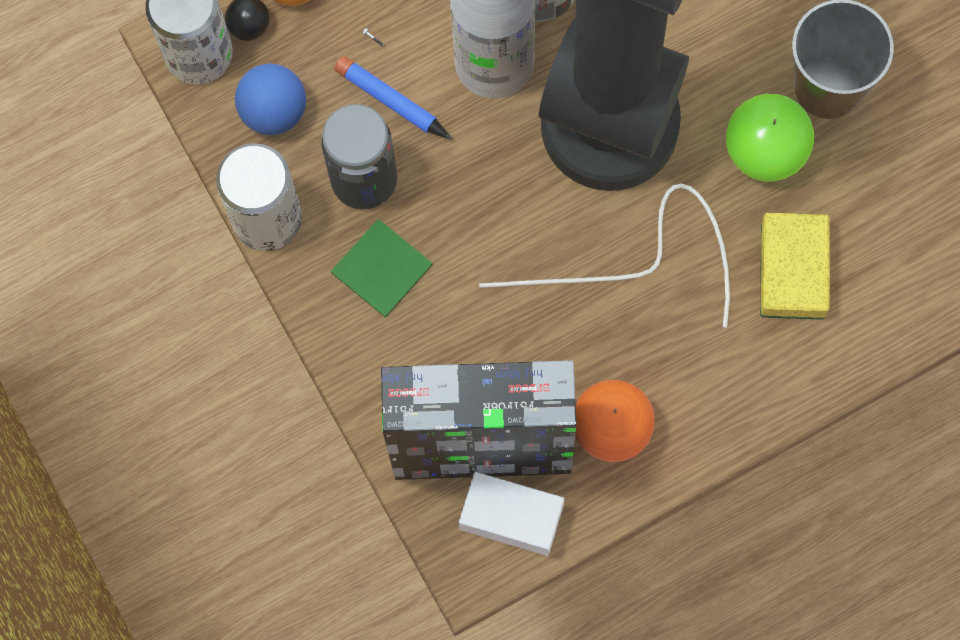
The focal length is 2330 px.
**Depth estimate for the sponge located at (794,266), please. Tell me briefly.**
Roughly 2.13 m from the viewpoint.

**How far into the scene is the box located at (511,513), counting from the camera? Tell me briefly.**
2.07 m.

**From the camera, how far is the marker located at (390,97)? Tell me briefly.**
About 2.19 m from the camera.

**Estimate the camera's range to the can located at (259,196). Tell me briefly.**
About 2.06 m.

